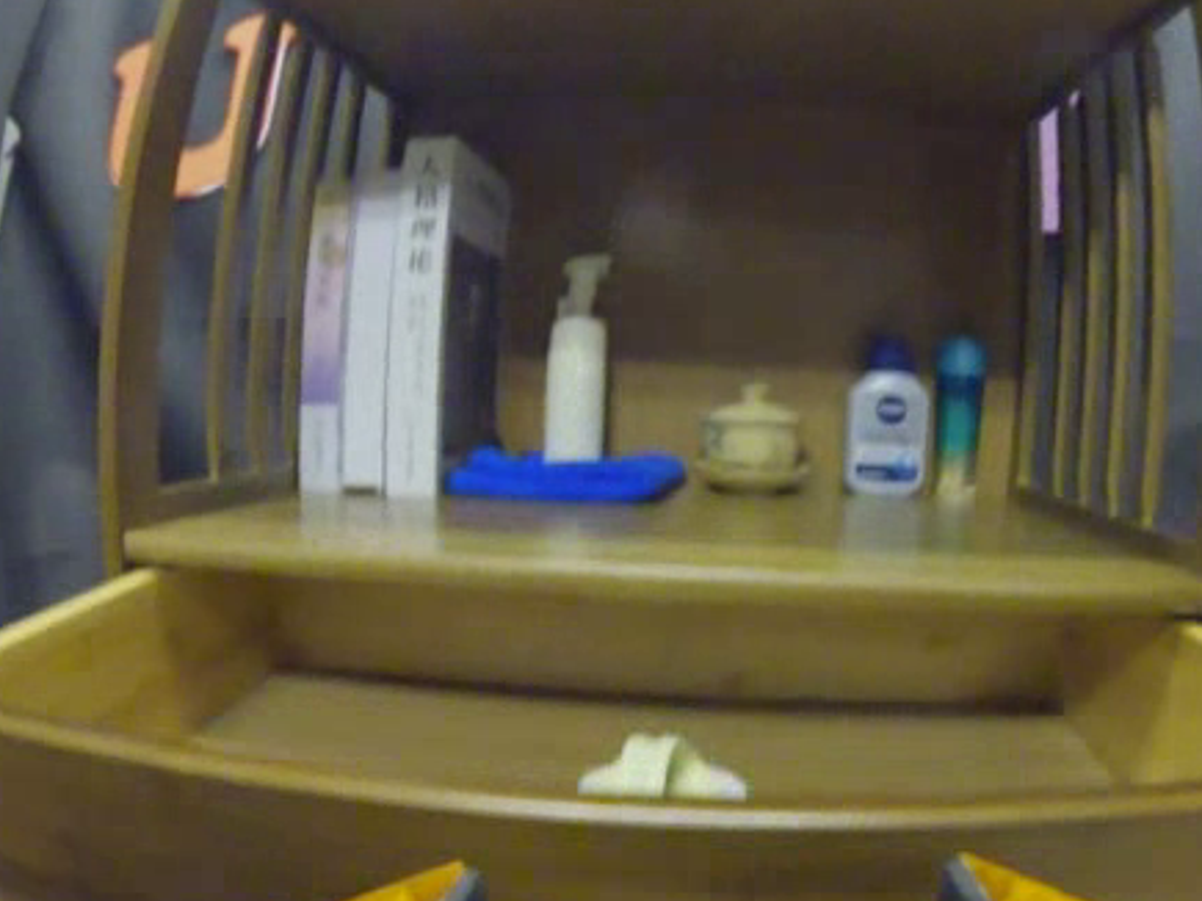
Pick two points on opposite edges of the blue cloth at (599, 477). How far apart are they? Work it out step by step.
Real size ≈ 15.1 cm
Edge pixels: (454, 473), (681, 480)
Apparent size = √((681 − 454)² + (480 − 473)²) = 227 px
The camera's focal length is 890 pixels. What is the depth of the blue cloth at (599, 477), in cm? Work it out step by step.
Depth = focal length × real size / apparent size = 890 × 15.1 / 227 = 59.2 cm
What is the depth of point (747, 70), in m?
0.579
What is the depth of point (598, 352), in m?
0.657
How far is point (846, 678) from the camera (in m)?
0.496
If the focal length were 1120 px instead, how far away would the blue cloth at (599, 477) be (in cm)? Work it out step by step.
Depth = focal length × real size / apparent size = 1120 × 15.1 / 227 = 74.5 cm
